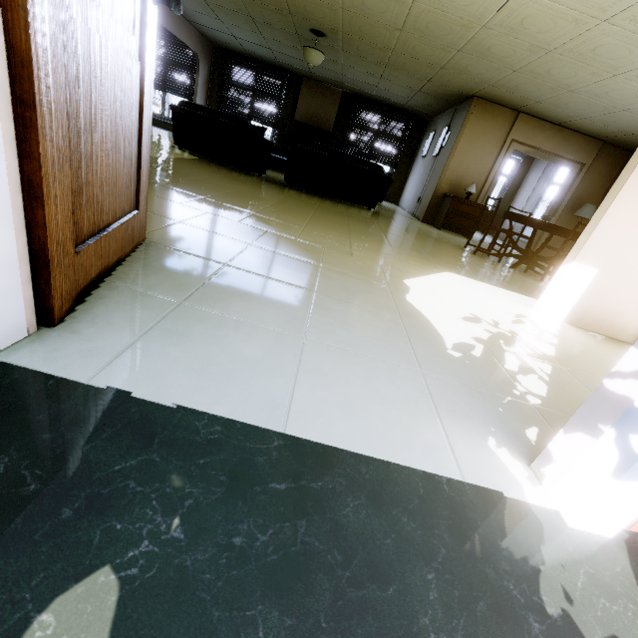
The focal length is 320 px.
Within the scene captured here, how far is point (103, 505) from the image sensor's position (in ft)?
1.84

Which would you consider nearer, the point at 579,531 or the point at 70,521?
the point at 70,521

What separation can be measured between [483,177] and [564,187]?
193cm

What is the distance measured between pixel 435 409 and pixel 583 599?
54 centimetres

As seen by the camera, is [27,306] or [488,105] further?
[488,105]

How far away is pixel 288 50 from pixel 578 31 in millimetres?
6753

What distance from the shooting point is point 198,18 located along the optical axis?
795cm

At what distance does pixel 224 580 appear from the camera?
20.4 inches

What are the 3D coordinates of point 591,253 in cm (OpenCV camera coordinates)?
(220, -53, 258)

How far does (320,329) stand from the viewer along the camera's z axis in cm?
138

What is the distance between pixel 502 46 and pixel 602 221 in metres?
3.92

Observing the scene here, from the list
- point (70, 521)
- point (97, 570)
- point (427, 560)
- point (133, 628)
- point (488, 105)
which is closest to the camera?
point (133, 628)

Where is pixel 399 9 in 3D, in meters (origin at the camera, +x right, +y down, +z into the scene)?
(1.15, -4.44, 4.57)

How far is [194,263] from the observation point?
1616 millimetres

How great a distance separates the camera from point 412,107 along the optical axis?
9.72m

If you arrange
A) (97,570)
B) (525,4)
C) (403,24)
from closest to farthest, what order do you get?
(97,570) → (525,4) → (403,24)

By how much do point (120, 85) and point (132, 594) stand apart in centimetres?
145

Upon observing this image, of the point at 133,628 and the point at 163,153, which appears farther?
the point at 163,153

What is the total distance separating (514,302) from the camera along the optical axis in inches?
118

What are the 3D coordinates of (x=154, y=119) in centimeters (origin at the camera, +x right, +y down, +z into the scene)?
(-574, -695, 1109)

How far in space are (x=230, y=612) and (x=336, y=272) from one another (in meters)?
1.88

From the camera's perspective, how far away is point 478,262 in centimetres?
465

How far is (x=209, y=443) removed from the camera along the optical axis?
28.8 inches
